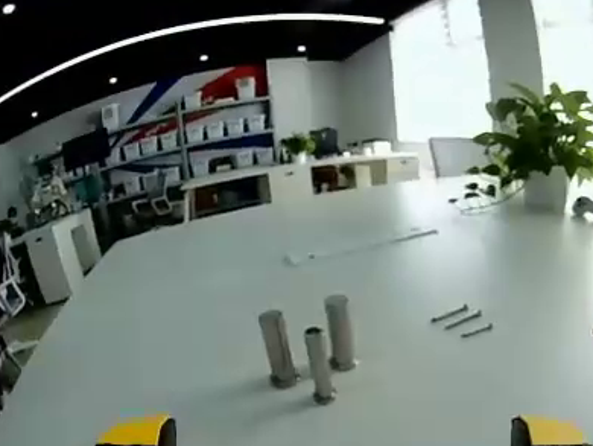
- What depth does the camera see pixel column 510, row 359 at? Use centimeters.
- Close to 21.6 cm.
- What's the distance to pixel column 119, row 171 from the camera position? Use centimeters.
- Maybe 480.7 cm.
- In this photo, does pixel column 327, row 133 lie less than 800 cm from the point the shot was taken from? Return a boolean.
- True
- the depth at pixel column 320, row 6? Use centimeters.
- The depth is 390.1 cm.
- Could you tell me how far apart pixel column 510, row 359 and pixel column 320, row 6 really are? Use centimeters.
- It comes to 492.5 cm.
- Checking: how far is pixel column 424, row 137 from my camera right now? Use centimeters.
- Maybe 389.2 cm.
